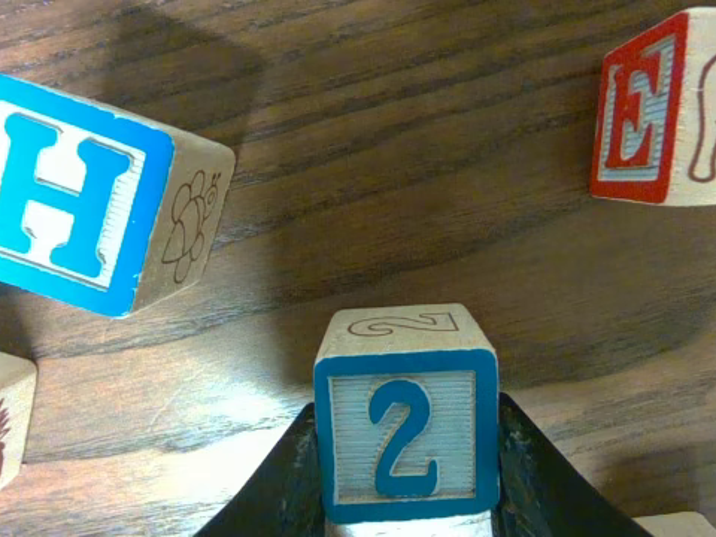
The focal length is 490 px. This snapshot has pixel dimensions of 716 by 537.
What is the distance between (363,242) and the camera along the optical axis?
10.6 cm

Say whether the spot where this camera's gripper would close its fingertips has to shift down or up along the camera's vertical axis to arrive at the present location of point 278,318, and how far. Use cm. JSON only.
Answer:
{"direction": "up", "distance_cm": 2.3}

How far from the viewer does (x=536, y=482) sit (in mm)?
63

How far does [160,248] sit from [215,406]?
4.7 cm

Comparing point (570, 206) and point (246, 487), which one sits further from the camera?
point (570, 206)

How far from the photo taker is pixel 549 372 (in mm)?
108

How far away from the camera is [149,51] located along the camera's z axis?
10.2 centimetres

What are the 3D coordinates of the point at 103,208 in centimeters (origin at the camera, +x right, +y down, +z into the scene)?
(-3.8, -0.9, 7.6)

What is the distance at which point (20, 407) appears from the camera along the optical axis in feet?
0.365

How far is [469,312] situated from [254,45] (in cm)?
7.0

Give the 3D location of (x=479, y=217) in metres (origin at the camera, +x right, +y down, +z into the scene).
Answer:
(0.027, -0.011, 0.103)

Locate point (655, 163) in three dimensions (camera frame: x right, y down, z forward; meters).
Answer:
(0.048, -0.017, 0.074)

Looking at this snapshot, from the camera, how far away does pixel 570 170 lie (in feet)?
0.330

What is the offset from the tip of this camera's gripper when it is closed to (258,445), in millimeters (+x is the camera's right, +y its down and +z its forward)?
(-30, 7, 20)

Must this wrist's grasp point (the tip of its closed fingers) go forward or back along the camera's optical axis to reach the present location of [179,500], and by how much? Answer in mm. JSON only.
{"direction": "forward", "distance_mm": 23}

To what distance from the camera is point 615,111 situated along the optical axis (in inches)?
3.46

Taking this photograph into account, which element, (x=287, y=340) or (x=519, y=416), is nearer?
(x=519, y=416)

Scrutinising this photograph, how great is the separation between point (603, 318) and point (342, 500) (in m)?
0.068

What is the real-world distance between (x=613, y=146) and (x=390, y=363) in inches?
2.31

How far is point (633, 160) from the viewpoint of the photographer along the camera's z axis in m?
0.081

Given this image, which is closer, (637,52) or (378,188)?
(637,52)

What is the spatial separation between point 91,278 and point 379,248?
54 mm

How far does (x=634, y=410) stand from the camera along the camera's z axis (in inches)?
4.26

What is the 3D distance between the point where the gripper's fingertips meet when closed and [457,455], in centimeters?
1.6

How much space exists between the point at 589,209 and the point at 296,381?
7.6 centimetres
